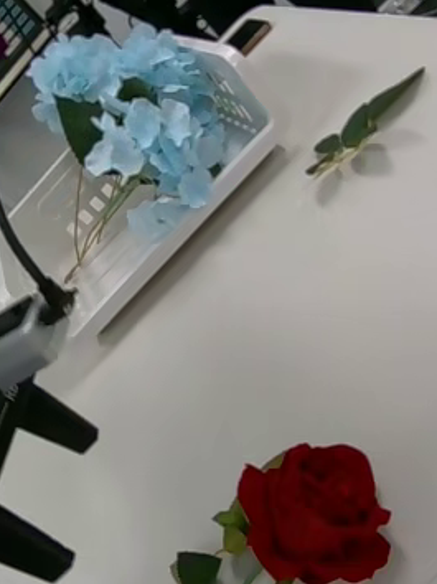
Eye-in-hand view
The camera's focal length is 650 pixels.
Need depth of pixel (416, 256) from the camera. [cm] A rough figure will do. about 50 cm
From the camera's viewpoint, is pixel (66, 266) closer in than pixel (99, 357)? no
Depth to pixel (233, 540), please. [cm] A rough figure will do. about 41 cm
What distance separates pixel (66, 76) from the camera, in cm? A rough figure will do. about 72 cm
Please tell me the depth of pixel (108, 555) as seen from the camera. [cm] A rough figure will do. about 52 cm
